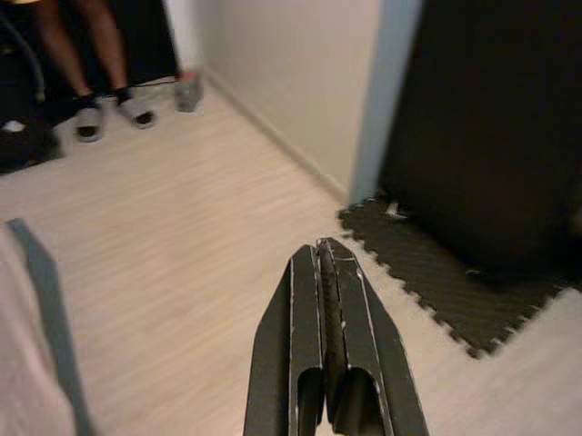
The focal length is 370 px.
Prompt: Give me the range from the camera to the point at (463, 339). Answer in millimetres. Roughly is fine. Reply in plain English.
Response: 937 mm from the camera.

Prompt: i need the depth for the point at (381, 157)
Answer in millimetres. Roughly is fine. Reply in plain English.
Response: It's 1134 mm away.

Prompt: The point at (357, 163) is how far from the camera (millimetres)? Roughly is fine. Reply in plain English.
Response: Depth: 1091 mm.

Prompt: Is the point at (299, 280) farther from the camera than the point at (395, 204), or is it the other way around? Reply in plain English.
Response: It's the point at (395, 204).

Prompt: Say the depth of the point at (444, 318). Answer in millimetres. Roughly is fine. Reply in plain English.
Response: About 970 mm.

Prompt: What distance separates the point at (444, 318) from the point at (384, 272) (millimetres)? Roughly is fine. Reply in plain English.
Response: About 196 mm.

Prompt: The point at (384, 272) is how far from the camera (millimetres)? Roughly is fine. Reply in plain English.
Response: About 1064 mm from the camera.

